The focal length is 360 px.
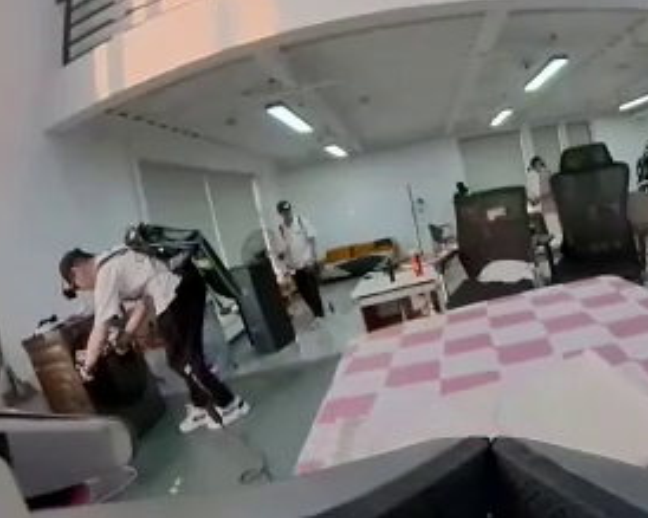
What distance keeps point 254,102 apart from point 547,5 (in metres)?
3.223

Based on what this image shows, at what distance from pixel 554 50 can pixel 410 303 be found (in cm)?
330.9

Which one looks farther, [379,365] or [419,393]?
[379,365]

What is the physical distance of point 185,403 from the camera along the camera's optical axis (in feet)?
9.364

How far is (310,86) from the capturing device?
3.724 m

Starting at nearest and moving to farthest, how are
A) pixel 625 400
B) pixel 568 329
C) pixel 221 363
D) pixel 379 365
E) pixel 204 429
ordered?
pixel 625 400
pixel 568 329
pixel 379 365
pixel 204 429
pixel 221 363

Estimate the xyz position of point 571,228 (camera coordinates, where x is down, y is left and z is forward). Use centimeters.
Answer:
(-20.2, -145.7, 181.4)

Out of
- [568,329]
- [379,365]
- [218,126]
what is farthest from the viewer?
[218,126]

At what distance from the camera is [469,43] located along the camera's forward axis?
306.5 centimetres

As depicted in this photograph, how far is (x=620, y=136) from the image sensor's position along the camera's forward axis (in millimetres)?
3583

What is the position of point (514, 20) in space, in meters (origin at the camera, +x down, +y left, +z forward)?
(-2.255, -1.520, 2.633)

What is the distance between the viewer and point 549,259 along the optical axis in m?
1.763

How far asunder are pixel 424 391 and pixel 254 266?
391.6cm

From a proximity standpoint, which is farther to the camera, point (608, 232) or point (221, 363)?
point (221, 363)

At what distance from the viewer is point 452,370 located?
0.482 meters

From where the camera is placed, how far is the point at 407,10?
7.174ft

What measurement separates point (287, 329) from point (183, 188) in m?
2.312

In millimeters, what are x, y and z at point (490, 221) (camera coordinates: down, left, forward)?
(-234, -958, 1966)

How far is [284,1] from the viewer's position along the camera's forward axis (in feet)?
7.706

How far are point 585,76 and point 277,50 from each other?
3.780 m

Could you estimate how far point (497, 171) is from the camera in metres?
4.503

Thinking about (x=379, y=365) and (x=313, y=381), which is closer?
(x=379, y=365)

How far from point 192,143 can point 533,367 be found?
541.8 centimetres
